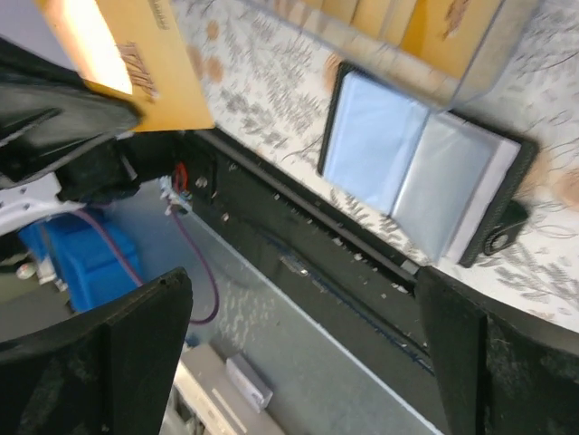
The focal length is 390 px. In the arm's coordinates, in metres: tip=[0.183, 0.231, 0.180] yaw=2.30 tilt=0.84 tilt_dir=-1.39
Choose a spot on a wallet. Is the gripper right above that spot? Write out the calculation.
Wallet: pixel (433, 167)
Going straight down, the gripper lands at: (472, 170)
Offset right in the picture ~ -0.031 m
Offset up in the picture ~ -0.007 m
Picture right, in the arm's axes = (cos(yaw), sin(yaw)) = (cos(2.30), sin(2.30)) = (-0.666, 0.746)
Picture up, in the arm's axes = (-sin(yaw), cos(yaw)) = (-0.746, -0.666)
Move = offset right * picture right + offset up * picture up = -0.031 * (-0.666, 0.746) + (-0.007) * (-0.746, -0.666) = (0.026, -0.018) m
Goal = tip + move = (0.183, 0.231) + (0.026, -0.018) = (0.209, 0.213) m
Distance to move = sqrt(0.026**2 + (-0.018)**2) = 0.032 m
Lined up (within 0.02 m)? 0.032 >= 0.02, so no
